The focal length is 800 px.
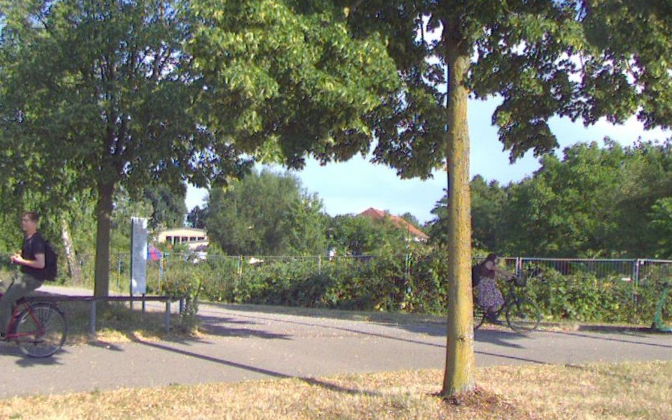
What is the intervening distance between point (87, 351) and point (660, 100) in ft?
25.0

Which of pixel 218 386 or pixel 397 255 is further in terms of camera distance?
pixel 397 255

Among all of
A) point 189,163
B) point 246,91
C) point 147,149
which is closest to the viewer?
point 246,91

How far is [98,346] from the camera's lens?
11.1 metres

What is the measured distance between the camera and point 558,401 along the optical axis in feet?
28.2

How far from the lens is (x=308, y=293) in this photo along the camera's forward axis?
90.5ft

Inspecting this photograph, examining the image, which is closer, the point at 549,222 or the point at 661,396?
the point at 661,396

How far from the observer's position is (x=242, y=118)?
6.50m

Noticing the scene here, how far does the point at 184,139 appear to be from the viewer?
15934mm

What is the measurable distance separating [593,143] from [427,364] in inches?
2178

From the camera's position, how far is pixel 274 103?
6746 millimetres

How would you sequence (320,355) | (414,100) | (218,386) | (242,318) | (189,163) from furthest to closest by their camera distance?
(242,318)
(189,163)
(320,355)
(414,100)
(218,386)

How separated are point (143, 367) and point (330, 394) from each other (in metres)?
2.55

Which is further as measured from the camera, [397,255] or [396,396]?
[397,255]

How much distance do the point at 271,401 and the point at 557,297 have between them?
1839 centimetres

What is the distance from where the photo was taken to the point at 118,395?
7.71m

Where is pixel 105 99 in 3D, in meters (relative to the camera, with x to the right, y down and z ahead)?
(-3.68, -1.70, 12.50)

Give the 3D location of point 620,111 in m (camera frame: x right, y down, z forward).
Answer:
(3.12, -1.03, 9.64)

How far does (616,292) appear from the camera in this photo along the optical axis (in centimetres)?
2615

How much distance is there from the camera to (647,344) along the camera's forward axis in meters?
15.7

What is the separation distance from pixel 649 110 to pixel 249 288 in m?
20.7

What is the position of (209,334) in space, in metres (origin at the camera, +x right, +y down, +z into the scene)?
(-2.14, 2.02, 13.27)

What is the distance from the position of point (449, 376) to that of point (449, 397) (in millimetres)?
223
